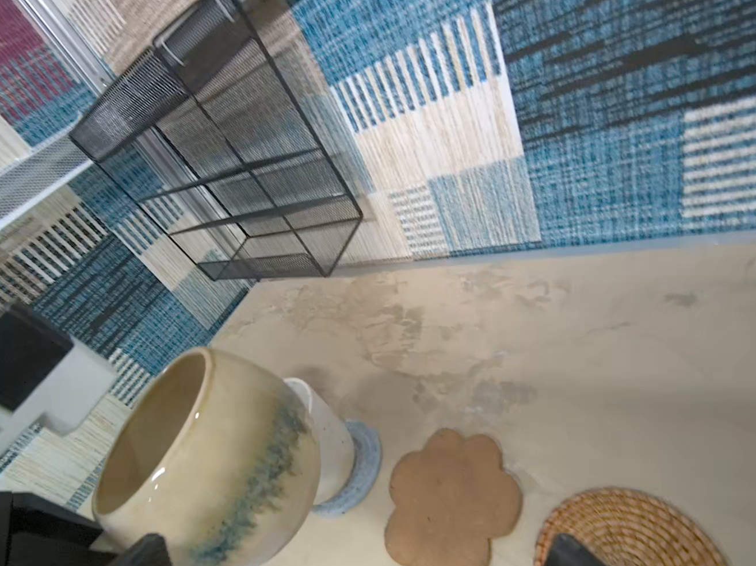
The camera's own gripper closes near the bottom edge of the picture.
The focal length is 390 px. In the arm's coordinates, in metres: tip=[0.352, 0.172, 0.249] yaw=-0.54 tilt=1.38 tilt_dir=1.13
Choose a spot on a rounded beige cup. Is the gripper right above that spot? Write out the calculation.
Rounded beige cup: at (212, 467)
Where the gripper would land: below the picture
Error right in the picture: about -0.071 m
Error up in the picture: about 0.053 m
Picture right, in the arm's axes = (cos(yaw), sin(yaw)) = (cos(-0.54), sin(-0.54)) = (0.858, -0.514)
Picture up, in the arm's axes = (-sin(yaw), cos(yaw)) = (0.514, 0.858)
Move = error right * picture right + error up * picture up = -0.071 * (0.858, -0.514) + 0.053 * (0.514, 0.858) = (-0.034, 0.082) m
Target = tip + move = (0.352, 0.172) + (-0.034, 0.082) = (0.318, 0.254) m
Distance to move = sqrt((-0.034)^2 + 0.082^2) = 0.089 m
Lined up (within 0.02 m)? 0.089 >= 0.02, so no
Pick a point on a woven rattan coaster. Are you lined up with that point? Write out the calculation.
Woven rattan coaster: at (641, 536)
Where the gripper would land: below the picture
Error right in the picture: about 0.094 m
Error up in the picture: about 0.076 m
Picture right, in the arm's axes = (cos(yaw), sin(yaw)) = (cos(-0.54), sin(-0.54)) = (0.858, -0.514)
Picture up, in the arm's axes = (-sin(yaw), cos(yaw)) = (0.514, 0.858)
Move = error right * picture right + error up * picture up = 0.094 * (0.858, -0.514) + 0.076 * (0.514, 0.858) = (0.120, 0.017) m
Target = tip + move = (0.352, 0.172) + (0.120, 0.017) = (0.472, 0.189) m
Distance to move = sqrt(0.120^2 + 0.017^2) = 0.121 m
Lined up (within 0.02 m)? 0.121 >= 0.02, so no
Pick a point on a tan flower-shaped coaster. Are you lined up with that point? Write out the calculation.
Tan flower-shaped coaster: at (453, 491)
Where the gripper would land: below the picture
Error right in the picture: about -0.021 m
Error up in the picture: about 0.139 m
Picture right, in the arm's axes = (cos(yaw), sin(yaw)) = (cos(-0.54), sin(-0.54)) = (0.858, -0.514)
Picture up, in the arm's axes = (-sin(yaw), cos(yaw)) = (0.514, 0.858)
Move = error right * picture right + error up * picture up = -0.021 * (0.858, -0.514) + 0.139 * (0.514, 0.858) = (0.053, 0.130) m
Target = tip + move = (0.352, 0.172) + (0.053, 0.130) = (0.405, 0.302) m
Distance to move = sqrt(0.053^2 + 0.130^2) = 0.140 m
Lined up (within 0.02 m)? 0.140 >= 0.02, so no
